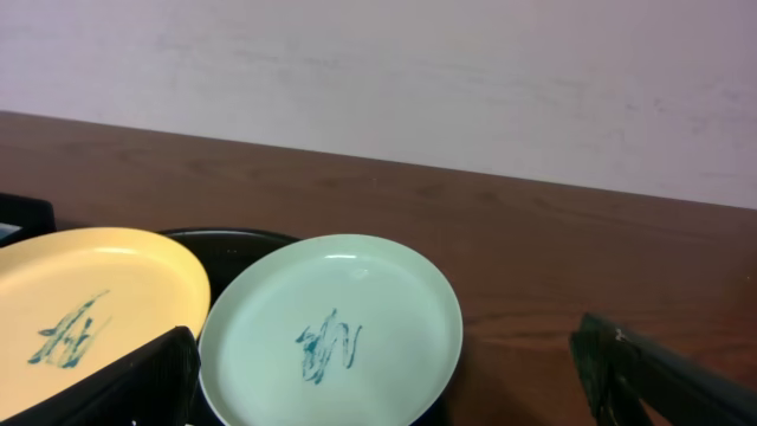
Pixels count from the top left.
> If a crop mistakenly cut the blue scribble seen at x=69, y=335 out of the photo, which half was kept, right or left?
right
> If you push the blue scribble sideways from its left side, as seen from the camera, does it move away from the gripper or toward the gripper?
toward the gripper
